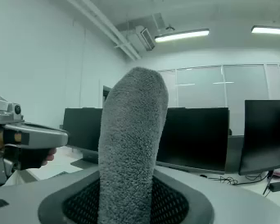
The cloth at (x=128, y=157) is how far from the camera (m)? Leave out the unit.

0.083

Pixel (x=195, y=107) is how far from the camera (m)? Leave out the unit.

3.029

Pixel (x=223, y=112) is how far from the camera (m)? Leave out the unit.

0.537

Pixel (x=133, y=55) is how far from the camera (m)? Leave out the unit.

3.267

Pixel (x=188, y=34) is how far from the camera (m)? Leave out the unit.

2.308

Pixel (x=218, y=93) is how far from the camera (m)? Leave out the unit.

2.844

